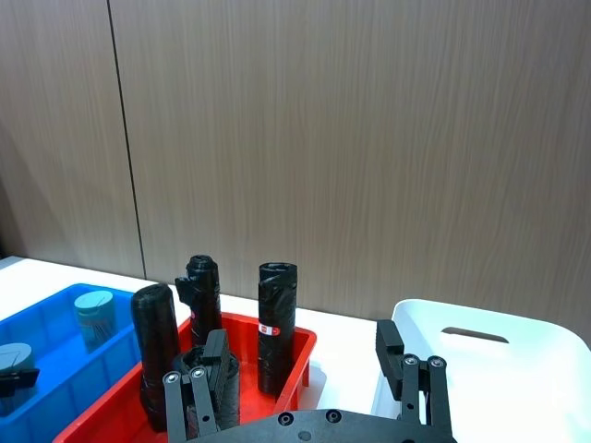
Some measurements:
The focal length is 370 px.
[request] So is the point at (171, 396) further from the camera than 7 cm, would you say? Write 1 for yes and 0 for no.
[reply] 1
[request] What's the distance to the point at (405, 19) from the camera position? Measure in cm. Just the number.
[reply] 47.3
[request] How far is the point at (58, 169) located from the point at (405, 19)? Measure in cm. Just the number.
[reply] 69.2
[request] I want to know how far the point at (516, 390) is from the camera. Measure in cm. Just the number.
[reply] 43.0
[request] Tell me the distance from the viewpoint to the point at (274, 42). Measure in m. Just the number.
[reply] 0.534
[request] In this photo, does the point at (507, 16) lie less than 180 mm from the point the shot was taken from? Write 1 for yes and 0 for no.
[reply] 0
